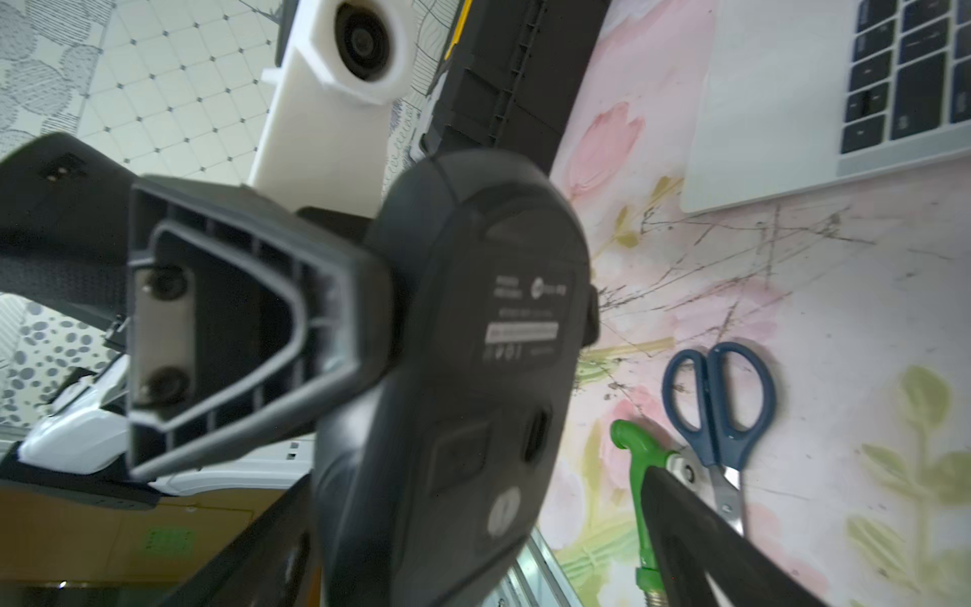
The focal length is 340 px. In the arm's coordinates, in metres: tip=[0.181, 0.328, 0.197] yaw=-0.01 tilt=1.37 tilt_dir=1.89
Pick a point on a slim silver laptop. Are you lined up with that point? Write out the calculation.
Slim silver laptop: at (837, 97)
Going straight down, the gripper lands at: (482, 490)
Offset right in the image ≈ 0.134 m
Offset up in the image ≈ 0.196 m
Image right, in the arm's axes = (cos(yaw), sin(yaw)) = (cos(-0.01), sin(-0.01)) = (1.000, -0.010)
Image up, in the arm's axes = (-sin(yaw), cos(yaw)) = (0.010, 1.000)
Move = offset right × image right + offset up × image up = 0.134 × (1.000, -0.010) + 0.196 × (0.010, 1.000) = (0.136, 0.195) m
Target = tip + move = (0.181, 0.328) + (0.136, 0.195) = (0.317, 0.523) m
Length of the move = √(0.136² + 0.195²) = 0.238 m
Lined up (within 0.02 m)? 0.238 ≥ 0.02, so no
